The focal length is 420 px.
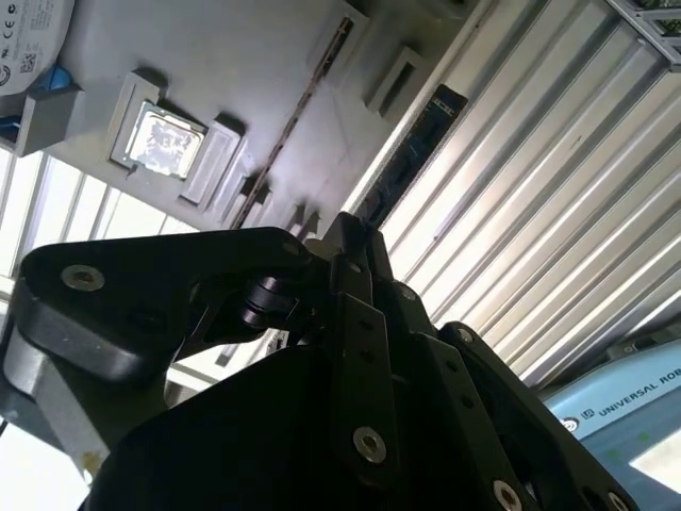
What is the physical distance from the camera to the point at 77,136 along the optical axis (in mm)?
240

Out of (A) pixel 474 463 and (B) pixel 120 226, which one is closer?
(A) pixel 474 463

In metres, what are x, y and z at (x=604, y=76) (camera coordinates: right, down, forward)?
(0.149, -0.100, 0.233)

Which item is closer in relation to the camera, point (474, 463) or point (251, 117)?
point (474, 463)

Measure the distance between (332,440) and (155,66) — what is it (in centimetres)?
22.8

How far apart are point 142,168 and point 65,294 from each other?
0.659 ft

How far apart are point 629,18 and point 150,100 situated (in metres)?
0.251

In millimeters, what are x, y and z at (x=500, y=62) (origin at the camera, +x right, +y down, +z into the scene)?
(89, -106, 230)

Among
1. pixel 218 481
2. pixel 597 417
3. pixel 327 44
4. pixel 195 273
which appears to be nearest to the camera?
pixel 218 481

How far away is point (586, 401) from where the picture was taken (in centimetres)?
31.6

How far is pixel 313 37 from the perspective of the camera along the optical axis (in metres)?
0.214

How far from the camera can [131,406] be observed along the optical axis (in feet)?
0.218

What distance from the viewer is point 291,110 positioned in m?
0.234

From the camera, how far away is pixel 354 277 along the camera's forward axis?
11.4 cm

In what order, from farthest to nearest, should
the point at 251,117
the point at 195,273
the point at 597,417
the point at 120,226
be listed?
the point at 597,417, the point at 120,226, the point at 251,117, the point at 195,273

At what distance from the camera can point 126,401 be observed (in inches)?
2.62

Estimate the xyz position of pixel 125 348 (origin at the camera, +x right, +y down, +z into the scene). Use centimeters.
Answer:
(-3.4, 1.5, 6.6)

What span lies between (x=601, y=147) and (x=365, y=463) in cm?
26.6

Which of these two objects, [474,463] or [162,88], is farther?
[162,88]

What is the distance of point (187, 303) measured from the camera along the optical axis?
0.262 ft

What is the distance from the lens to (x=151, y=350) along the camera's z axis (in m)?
0.068

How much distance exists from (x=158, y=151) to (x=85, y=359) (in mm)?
195

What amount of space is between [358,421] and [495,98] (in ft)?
0.740
